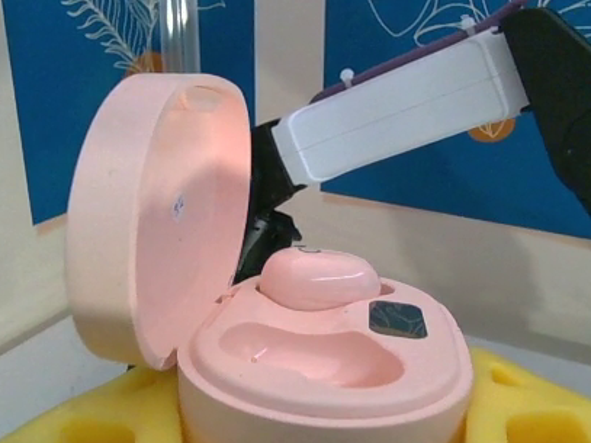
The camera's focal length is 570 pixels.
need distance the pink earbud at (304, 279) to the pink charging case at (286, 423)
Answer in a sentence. The 3D distance between the pink earbud at (304, 279) and the pink charging case at (286, 423) comes to 2.9 centimeters.
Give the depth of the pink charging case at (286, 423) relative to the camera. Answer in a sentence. Measured from the camera, the pink charging case at (286, 423) is 5.9 centimeters away.
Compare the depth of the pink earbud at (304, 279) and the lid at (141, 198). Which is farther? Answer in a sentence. Looking at the pink earbud at (304, 279) and the lid at (141, 198), the one further back is the pink earbud.
